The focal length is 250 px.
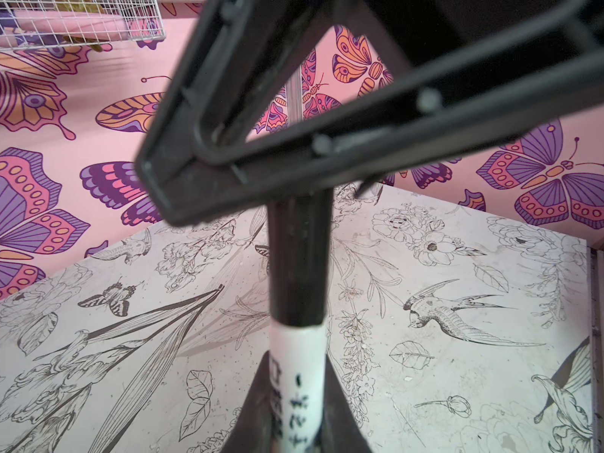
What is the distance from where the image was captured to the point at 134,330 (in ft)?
1.163

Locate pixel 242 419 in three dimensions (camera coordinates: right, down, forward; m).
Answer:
(-0.015, 0.044, 0.063)

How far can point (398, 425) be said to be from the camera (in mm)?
257

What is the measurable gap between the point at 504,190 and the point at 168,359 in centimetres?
66.1

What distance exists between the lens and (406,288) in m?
0.388

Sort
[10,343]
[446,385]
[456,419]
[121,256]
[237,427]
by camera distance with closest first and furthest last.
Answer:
1. [237,427]
2. [456,419]
3. [446,385]
4. [10,343]
5. [121,256]

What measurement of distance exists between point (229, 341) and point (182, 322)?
0.080m

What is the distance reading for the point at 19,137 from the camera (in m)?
0.383

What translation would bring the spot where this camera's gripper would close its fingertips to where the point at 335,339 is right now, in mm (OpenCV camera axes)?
(46, 86, 234)

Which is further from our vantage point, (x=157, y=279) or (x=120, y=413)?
(x=157, y=279)

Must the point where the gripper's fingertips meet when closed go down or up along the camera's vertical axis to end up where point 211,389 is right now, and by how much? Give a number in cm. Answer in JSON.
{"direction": "down", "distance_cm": 12.3}

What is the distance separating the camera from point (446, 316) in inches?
13.71

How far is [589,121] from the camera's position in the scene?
419mm

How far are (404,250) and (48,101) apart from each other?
2.084 feet

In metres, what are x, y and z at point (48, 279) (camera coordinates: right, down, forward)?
(-0.452, 0.088, 0.442)

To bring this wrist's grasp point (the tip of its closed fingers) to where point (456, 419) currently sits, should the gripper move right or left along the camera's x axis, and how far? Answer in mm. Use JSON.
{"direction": "right", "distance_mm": 155}

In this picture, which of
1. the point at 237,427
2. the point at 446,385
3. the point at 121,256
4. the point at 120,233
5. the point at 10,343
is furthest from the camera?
the point at 120,233

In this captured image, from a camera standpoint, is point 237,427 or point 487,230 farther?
point 487,230

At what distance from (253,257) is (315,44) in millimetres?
418

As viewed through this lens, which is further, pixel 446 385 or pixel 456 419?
pixel 446 385

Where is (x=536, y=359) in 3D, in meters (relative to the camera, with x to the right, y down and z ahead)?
(0.266, 0.141, 0.301)

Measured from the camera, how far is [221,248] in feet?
1.595

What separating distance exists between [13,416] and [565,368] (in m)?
0.610

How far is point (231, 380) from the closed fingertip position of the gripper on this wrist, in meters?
0.245

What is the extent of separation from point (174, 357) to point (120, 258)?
0.854ft

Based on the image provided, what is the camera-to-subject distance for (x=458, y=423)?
257 millimetres

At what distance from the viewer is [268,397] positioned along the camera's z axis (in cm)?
6.6
